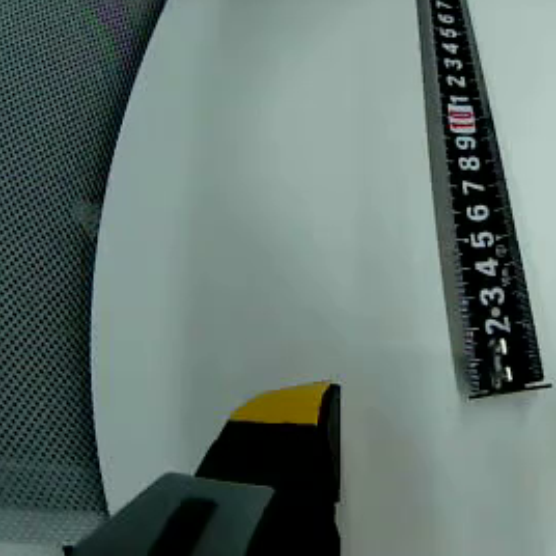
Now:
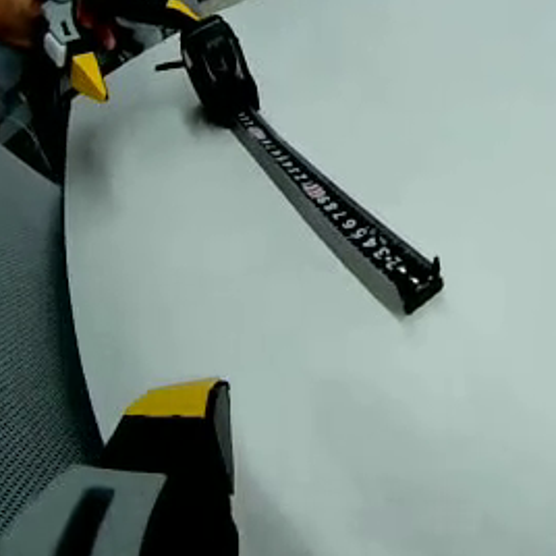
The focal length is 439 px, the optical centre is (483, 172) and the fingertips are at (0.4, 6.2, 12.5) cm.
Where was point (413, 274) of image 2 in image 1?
[506, 339]
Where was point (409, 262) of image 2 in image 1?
[512, 313]
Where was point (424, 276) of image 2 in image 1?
[515, 354]
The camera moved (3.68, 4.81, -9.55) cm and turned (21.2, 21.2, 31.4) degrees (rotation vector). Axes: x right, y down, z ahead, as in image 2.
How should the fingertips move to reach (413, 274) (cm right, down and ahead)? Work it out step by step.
Match in image 1: (506, 339)
Lens distortion: small
Without the rotation = (506, 339) rotated by (-21.2, -21.2, -31.4) degrees = (492, 561)
Disparity in y = 561 - 274 = 287 px
Pixels from centre = 561 - 172 = 389 px
Depth = (focal length · move down - pixels from centre · move ahead) / disparity = (439 · 4.81 - 389 · (-9.55)) / 287 = (2111.59 - (-3714.95)) / 287 = 5826.54 / 287 = 20.3 cm
Right of the camera ≈ -3.3 cm
Down from the camera ≈ 4.9 cm
Offset = (right, down, depth) - fingertips = (-3.3, 4.9, 20.3) - (0.4, 6.2, 12.5) = (-3.7, -1.3, 7.8) cm
Between the fingers? no
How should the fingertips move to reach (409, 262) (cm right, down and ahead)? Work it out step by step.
Match in image 1: (512, 313)
Lens distortion: small
Without the rotation = (512, 313) rotated by (-21.2, -21.2, -31.4) degrees = (480, 524)
Disparity in y = 524 - 262 = 262 px
Pixels from centre = 524 - 172 = 352 px
Depth = (focal length · move down - pixels from centre · move ahead) / disparity = (439 · 4.81 - 352 · (-9.55)) / 262 = (2111.59 - (-3361.6)) / 262 = 5473.19 / 262 = 20.9 cm
Right of the camera = (x - centre x) · depth / focal length = (409 - 483) · 20.9 / 439 = -3.5 cm
Down from the camera = (y - centre y) · depth / focal length = (262 - 172) · 20.9 / 439 = 4.3 cm
Offset = (right, down, depth) - fingertips = (-3.5, 4.3, 20.9) - (0.4, 6.2, 12.5) = (-3.9, -1.9, 8.4) cm
Between the fingers? no
